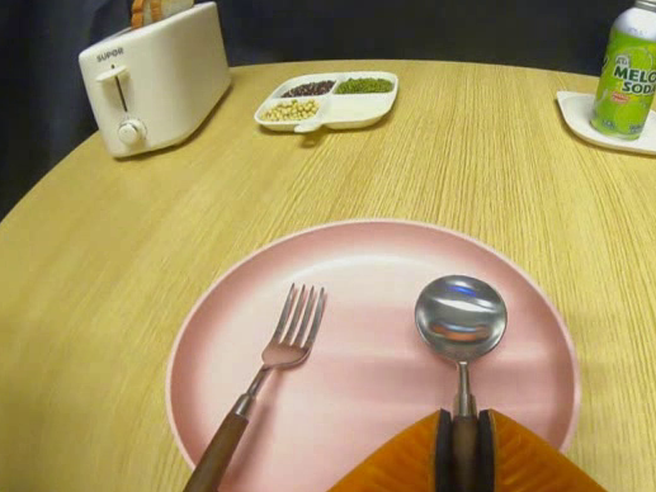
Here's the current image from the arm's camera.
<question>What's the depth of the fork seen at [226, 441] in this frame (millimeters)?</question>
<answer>approximately 159 mm</answer>
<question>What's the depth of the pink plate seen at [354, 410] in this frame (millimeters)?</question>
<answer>approximately 194 mm</answer>
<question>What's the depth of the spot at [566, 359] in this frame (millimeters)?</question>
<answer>approximately 167 mm</answer>
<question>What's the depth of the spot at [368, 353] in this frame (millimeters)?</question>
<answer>approximately 220 mm</answer>
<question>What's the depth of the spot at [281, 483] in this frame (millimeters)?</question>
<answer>approximately 168 mm</answer>
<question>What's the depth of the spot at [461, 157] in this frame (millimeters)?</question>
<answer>approximately 363 mm</answer>
